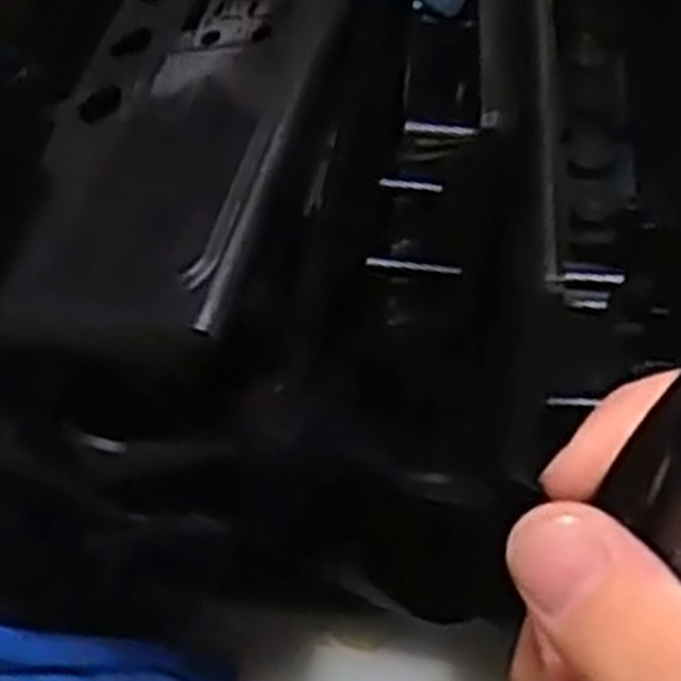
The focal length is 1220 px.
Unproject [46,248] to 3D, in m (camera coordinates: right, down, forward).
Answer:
(-0.066, -0.021, 0.271)

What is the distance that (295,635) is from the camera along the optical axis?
0.402m

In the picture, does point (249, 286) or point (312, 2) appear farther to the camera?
point (312, 2)

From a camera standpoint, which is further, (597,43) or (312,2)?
(597,43)

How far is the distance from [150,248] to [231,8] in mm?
76

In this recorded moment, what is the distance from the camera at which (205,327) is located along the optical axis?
24.1 centimetres

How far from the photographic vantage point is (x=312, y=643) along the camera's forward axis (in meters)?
0.400

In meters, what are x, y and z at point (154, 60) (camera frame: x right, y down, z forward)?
(-0.046, -0.069, 0.295)

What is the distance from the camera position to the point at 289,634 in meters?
0.402

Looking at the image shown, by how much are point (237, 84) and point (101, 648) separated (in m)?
0.193

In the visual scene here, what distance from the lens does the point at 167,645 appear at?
0.384 m

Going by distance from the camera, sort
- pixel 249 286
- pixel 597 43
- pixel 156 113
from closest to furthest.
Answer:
pixel 249 286, pixel 156 113, pixel 597 43

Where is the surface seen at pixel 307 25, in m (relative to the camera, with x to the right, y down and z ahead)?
(-0.008, -0.076, 0.290)

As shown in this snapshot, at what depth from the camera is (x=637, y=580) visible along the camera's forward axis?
0.181m

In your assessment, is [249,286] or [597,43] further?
[597,43]

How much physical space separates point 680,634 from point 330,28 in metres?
0.172

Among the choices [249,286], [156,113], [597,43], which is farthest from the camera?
[597,43]

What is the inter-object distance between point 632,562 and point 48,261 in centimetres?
14.7

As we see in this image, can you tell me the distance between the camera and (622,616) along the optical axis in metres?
0.180

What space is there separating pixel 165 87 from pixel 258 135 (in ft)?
0.114

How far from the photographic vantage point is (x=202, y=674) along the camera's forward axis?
38.0 cm

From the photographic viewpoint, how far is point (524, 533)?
0.187m

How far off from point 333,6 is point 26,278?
100mm
